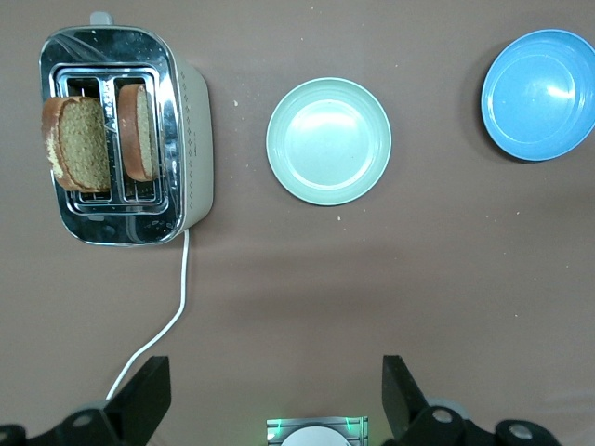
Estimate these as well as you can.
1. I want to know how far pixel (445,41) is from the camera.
about 56.8 cm
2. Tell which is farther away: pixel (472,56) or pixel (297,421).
pixel (297,421)
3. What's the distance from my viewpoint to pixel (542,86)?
about 57.4 cm
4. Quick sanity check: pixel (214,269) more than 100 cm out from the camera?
no
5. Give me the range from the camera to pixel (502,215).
about 62.3 cm
